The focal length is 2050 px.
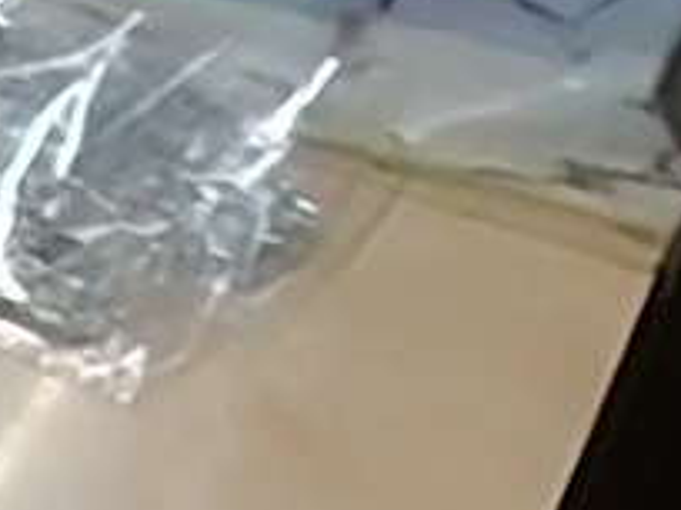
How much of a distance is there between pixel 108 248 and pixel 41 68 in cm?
6.0

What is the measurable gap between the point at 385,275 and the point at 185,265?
0.159 feet

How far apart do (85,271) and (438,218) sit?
0.295 ft

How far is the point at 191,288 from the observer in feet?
1.54

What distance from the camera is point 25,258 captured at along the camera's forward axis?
466 millimetres

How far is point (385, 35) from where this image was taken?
56.0cm

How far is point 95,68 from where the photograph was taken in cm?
50.7

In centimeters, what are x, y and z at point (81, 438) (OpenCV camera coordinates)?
(-5.5, 3.9, 43.4)

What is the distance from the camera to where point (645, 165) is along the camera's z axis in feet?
1.73

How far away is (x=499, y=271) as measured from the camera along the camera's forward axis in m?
0.49

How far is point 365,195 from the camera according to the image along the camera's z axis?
0.51m

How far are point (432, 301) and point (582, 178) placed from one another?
0.06m

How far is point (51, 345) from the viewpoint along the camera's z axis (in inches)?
17.80

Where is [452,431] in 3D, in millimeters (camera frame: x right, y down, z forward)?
(24, 38, 453)

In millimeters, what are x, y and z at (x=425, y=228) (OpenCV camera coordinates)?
(20, -7, 501)

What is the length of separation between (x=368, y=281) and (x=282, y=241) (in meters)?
0.02

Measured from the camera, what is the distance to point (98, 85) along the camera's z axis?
0.51 meters
